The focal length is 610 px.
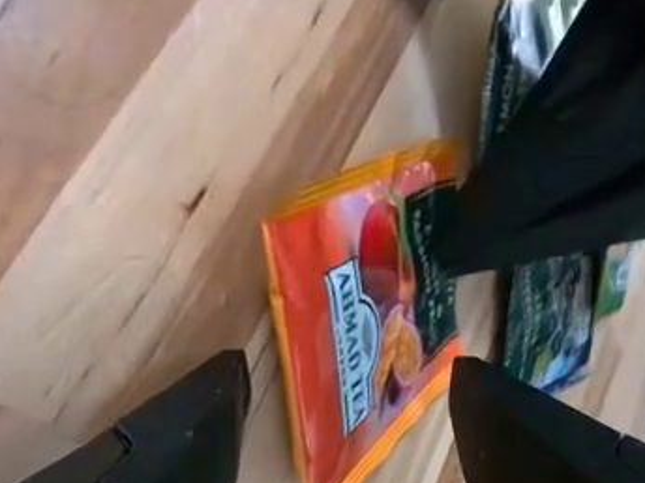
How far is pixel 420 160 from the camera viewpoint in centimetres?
12.3

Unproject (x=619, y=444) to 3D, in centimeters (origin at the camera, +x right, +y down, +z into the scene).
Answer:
(3.5, 2.4, 7.1)

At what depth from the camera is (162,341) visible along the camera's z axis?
0.277 ft

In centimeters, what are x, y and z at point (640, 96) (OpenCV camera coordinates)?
(6.1, -2.8, 12.0)

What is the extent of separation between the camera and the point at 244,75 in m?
0.090

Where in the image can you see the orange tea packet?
[366, 321]

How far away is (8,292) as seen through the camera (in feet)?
0.226

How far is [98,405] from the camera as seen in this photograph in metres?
0.078

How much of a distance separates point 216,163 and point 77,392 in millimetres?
37

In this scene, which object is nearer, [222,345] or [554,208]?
[222,345]

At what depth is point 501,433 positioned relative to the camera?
8.3 cm

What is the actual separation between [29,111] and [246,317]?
4.3 cm

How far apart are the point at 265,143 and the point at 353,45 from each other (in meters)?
0.026

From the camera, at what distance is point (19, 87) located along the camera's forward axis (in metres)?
0.068

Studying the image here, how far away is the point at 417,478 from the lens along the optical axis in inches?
5.45

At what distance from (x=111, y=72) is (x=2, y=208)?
21 mm

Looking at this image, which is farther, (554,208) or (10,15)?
(554,208)

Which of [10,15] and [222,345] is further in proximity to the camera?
[222,345]
